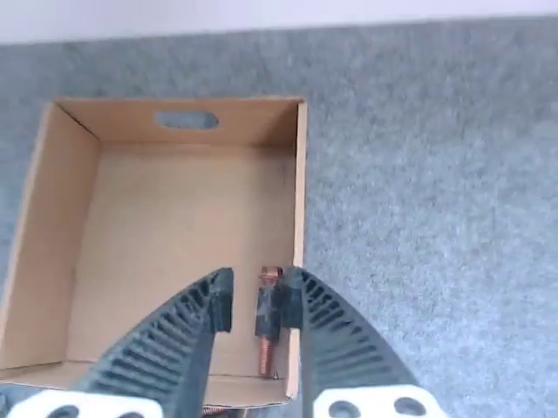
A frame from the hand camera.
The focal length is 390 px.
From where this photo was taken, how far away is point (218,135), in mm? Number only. 328
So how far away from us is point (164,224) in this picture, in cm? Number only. 32.7
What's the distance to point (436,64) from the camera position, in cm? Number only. 34.2
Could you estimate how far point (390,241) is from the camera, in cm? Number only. 30.3
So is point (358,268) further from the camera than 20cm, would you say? yes
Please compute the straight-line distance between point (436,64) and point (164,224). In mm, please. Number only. 268
